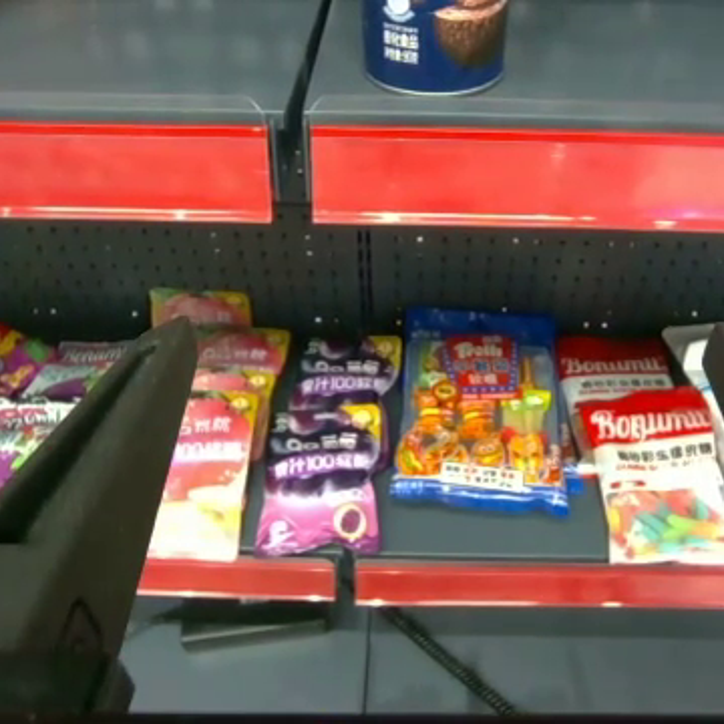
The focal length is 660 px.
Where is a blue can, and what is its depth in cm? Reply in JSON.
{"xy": [435, 39], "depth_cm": 26.9}
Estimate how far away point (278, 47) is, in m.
0.321
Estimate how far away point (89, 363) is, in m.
0.695
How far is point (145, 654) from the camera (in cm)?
80.3
